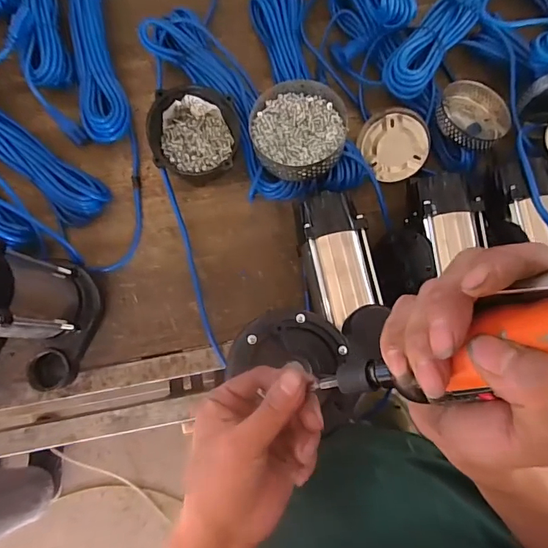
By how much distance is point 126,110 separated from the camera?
660mm

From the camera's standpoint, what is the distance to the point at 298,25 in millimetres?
668

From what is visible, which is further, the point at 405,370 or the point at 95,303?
the point at 95,303

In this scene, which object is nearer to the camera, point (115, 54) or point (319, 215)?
point (319, 215)

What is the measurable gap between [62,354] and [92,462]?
1.05 metres

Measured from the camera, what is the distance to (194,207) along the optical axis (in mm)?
657

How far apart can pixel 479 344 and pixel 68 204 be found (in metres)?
0.62

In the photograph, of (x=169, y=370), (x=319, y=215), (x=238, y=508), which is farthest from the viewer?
(x=169, y=370)

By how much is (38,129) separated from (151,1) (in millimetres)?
281

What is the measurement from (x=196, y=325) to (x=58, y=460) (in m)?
1.07

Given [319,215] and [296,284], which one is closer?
[319,215]

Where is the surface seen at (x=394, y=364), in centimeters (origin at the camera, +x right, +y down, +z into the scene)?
(5.8, 4.3, 19.3)

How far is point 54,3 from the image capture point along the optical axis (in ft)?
2.31

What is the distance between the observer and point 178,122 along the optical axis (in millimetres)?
653

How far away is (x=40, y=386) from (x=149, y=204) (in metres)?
0.30

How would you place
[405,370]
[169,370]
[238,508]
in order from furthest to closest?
[169,370], [238,508], [405,370]

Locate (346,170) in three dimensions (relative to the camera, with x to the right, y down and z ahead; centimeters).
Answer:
(11.0, -15.1, 61.4)

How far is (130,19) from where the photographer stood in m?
0.72

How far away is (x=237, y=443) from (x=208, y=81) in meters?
0.57

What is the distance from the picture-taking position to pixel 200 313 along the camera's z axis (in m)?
0.62

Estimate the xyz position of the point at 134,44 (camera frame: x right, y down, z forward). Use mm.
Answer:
(-225, -374, 711)

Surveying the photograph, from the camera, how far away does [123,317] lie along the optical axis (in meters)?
0.64

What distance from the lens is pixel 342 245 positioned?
0.56 meters
